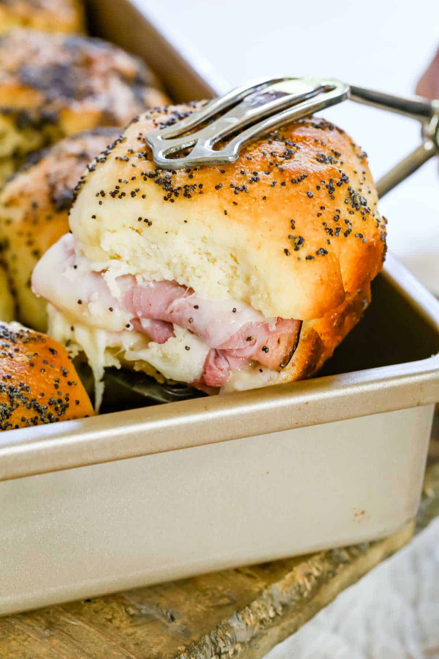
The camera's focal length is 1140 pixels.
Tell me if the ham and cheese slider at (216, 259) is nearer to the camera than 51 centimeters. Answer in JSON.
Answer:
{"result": true}
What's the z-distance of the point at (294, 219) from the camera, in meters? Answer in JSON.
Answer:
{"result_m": 0.223}
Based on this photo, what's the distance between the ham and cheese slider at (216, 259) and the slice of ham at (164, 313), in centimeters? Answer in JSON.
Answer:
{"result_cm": 1.7}
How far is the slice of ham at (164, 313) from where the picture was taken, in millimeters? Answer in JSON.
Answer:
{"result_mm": 236}
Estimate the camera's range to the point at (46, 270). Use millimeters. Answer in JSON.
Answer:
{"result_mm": 245}
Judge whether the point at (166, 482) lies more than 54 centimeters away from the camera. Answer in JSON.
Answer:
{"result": false}
